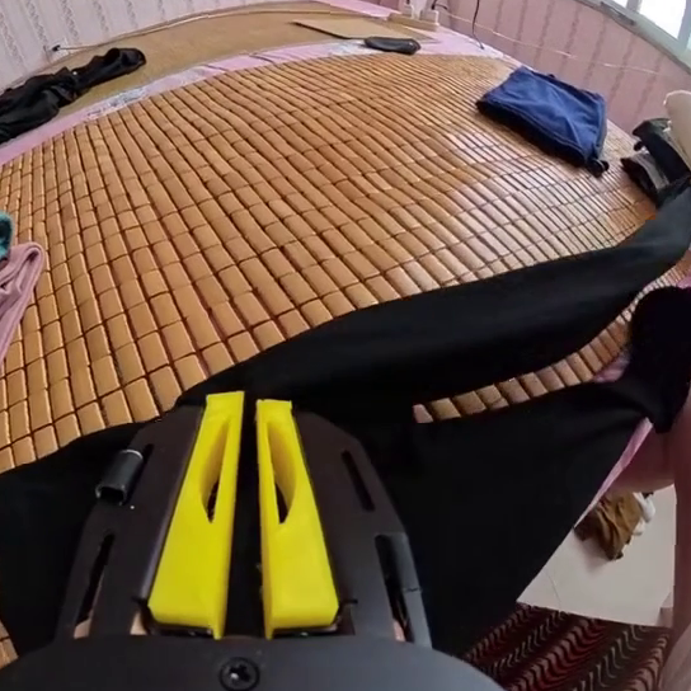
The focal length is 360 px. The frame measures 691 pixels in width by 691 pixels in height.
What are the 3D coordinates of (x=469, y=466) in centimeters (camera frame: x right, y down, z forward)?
(11.7, 10.5, 31.0)

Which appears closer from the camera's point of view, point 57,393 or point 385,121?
point 57,393

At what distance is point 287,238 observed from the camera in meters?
0.442

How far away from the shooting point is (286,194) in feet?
1.621

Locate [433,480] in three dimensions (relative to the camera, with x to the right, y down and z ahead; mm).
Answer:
(81, 114, 299)

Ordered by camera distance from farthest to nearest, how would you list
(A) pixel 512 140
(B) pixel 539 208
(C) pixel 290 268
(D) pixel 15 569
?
(A) pixel 512 140 > (B) pixel 539 208 > (C) pixel 290 268 > (D) pixel 15 569

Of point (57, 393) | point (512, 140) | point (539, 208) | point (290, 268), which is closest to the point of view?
point (57, 393)

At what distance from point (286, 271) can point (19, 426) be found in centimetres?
35.1

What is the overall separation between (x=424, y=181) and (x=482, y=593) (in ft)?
1.834

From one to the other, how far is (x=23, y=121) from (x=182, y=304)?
35.93 inches

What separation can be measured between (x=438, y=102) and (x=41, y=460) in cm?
100.3

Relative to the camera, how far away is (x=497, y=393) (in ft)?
1.197

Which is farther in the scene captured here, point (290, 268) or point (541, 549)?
point (290, 268)

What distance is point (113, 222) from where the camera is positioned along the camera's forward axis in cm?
42.6

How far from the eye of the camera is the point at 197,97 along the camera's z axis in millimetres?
676

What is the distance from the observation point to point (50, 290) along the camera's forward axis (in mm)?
358

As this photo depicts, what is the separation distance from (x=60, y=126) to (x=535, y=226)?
105.6 cm

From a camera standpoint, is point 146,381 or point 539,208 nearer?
point 146,381

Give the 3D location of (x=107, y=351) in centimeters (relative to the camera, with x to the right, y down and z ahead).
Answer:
(-25.2, 0.0, 32.5)

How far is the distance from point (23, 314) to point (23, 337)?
3.9 cm

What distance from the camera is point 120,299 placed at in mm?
364

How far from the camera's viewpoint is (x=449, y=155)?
61.5 centimetres

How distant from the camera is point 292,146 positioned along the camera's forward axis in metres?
0.568
